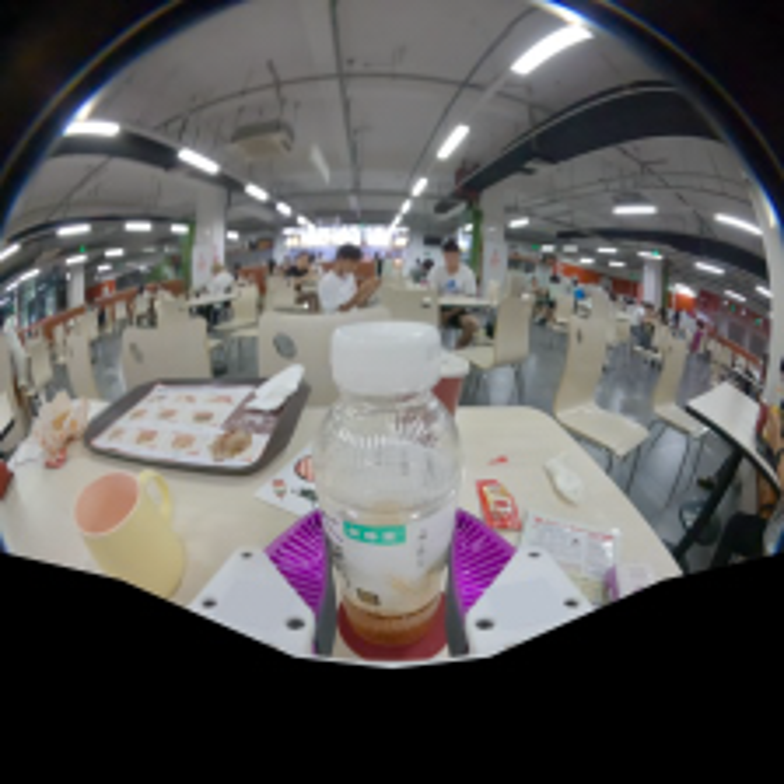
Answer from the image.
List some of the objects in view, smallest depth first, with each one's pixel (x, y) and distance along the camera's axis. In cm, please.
red sauce packet: [498, 509]; 29.8 cm
red paper cup: [453, 369]; 35.8 cm
brown serving tray: [285, 418]; 42.0 cm
beige chair: [173, 351]; 69.7 cm
beige chair: [285, 337]; 72.4 cm
beige chair: [575, 404]; 128.4 cm
beige chair: [404, 306]; 171.2 cm
beige chair: [512, 327]; 178.1 cm

